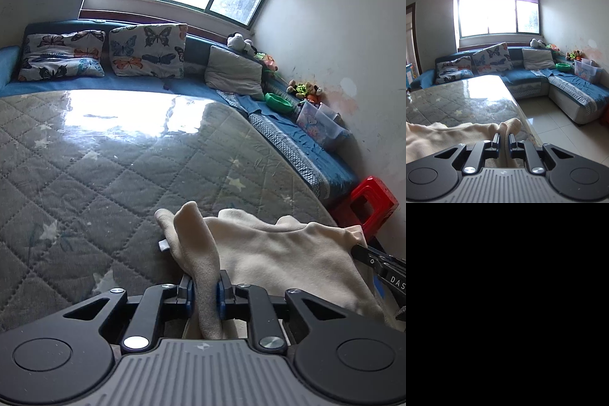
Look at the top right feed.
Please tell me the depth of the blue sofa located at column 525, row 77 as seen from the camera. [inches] Estimated at 59.3 in.
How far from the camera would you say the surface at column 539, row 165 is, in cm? Roughly 5.8 cm from the viewpoint.
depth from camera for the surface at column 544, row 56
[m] Somewhere near 1.931 m.
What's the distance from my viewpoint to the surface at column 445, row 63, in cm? I'd say 160.9 cm.
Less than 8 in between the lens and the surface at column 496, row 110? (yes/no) no
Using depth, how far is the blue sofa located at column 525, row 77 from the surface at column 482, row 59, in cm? Close to 78.0 cm.
